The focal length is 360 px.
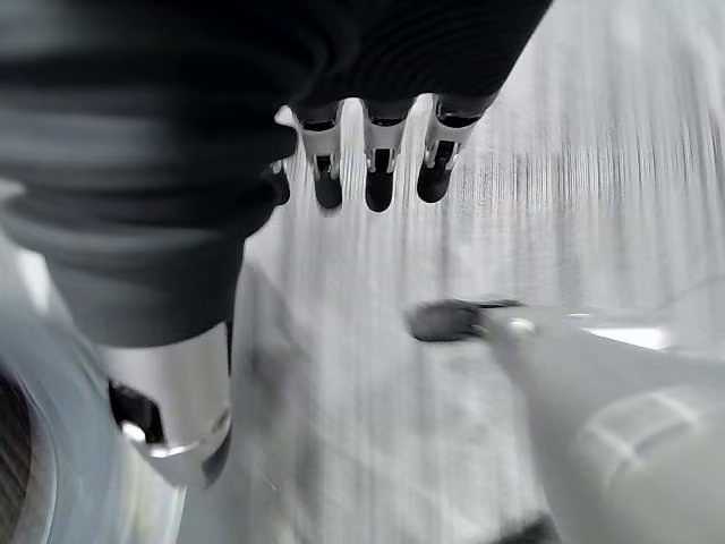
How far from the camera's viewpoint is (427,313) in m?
0.598

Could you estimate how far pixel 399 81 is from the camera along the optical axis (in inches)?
3.36

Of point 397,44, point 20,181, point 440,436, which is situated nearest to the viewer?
point 20,181

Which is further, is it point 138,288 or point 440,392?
point 440,392

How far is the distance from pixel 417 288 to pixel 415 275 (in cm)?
2.2

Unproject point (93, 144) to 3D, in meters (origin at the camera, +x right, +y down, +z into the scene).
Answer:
(-0.032, -0.019, 0.046)

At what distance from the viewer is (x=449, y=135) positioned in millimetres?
136

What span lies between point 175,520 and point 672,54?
1041 mm

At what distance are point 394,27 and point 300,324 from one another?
58.0cm

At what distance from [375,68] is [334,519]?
65.9 centimetres

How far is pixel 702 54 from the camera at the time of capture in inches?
23.90

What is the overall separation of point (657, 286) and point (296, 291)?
1.911 feet

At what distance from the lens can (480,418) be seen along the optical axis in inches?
21.98

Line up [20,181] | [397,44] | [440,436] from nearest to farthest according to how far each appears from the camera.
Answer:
[20,181], [397,44], [440,436]

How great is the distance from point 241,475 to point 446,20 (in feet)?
2.145

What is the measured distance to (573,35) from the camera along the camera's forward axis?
25.26 inches

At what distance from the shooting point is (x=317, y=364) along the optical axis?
61.7 centimetres

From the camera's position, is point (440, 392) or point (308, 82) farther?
point (440, 392)

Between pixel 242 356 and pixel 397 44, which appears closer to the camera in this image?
pixel 397 44

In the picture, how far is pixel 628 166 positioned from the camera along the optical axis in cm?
59.9

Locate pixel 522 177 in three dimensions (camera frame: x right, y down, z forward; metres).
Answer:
(0.305, -0.192, 0.618)

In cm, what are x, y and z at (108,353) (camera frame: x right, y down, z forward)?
(-4.0, 1.1, 6.0)

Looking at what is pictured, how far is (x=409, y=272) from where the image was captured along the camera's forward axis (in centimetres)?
61.6
